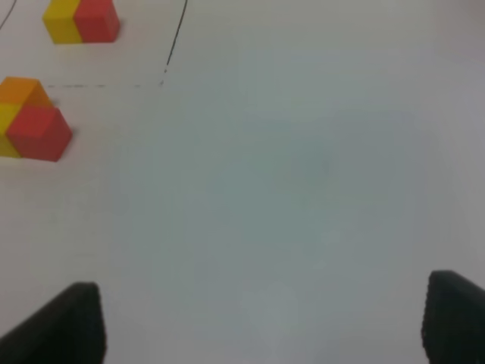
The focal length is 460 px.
How much approach distance remains between the fingertips and the red cube at [39, 133] (centimetres)? Return JSON.

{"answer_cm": 33}

Is the red cube at [39, 133] positioned to the left or right of the gripper in this frame? Return JSON.

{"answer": "left"}

